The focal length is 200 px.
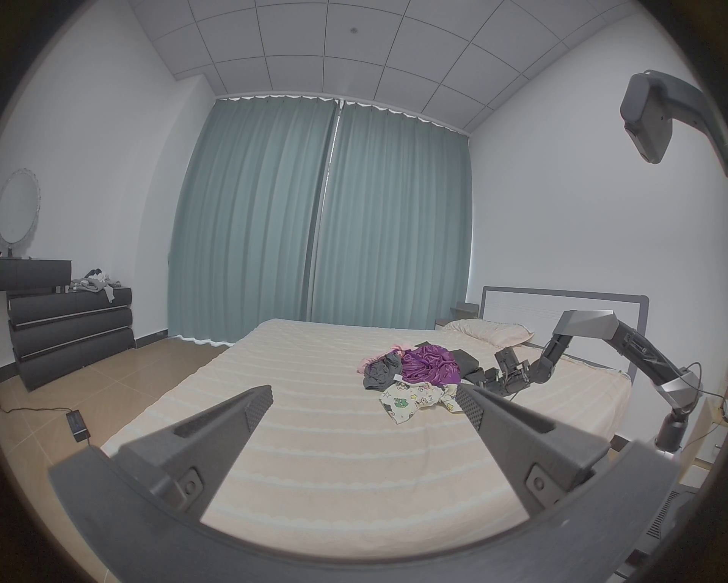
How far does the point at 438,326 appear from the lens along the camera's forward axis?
2108mm

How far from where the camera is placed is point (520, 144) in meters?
1.268

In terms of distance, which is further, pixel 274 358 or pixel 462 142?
pixel 462 142

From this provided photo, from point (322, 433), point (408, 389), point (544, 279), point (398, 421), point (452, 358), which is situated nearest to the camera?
point (322, 433)

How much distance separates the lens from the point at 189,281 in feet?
5.367

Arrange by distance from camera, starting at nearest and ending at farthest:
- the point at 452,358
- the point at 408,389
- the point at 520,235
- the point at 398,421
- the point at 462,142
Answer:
the point at 398,421 < the point at 408,389 < the point at 452,358 < the point at 520,235 < the point at 462,142

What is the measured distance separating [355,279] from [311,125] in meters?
1.784

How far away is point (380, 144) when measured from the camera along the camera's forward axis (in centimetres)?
187.0

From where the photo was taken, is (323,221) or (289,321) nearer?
(289,321)

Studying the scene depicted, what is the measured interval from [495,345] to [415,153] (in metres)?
2.132

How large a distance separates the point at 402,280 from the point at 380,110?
6.819 feet

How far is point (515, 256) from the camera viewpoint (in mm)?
1478

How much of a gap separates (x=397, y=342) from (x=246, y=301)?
149.4 centimetres

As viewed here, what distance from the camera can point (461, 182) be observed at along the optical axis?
2052 millimetres

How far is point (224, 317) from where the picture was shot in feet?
5.717

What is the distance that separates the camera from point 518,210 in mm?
1426

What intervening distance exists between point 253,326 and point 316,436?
5.753 ft

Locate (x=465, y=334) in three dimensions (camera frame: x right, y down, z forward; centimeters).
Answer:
(86.0, 36.3, 152.2)

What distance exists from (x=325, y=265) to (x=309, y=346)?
39.86 inches

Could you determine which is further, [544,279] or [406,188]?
[406,188]

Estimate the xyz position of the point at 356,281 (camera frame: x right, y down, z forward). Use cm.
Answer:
(-7.0, -9.4, 191.6)

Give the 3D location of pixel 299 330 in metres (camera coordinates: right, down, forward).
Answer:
(-0.432, 0.265, 1.277)

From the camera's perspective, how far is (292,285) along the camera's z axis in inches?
71.78
